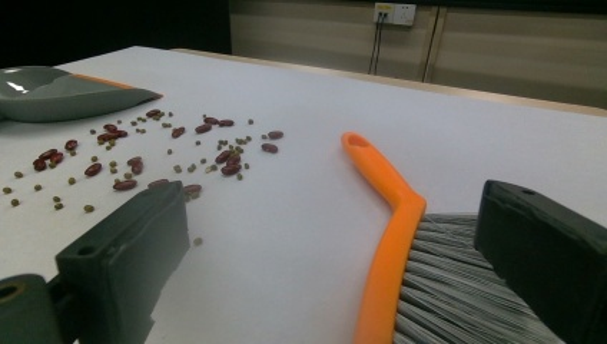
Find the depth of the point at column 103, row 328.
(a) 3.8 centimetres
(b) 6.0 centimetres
b
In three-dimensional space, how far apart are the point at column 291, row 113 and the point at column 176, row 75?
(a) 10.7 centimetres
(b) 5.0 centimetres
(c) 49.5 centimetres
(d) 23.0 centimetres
d
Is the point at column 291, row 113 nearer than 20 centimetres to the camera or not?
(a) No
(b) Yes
a
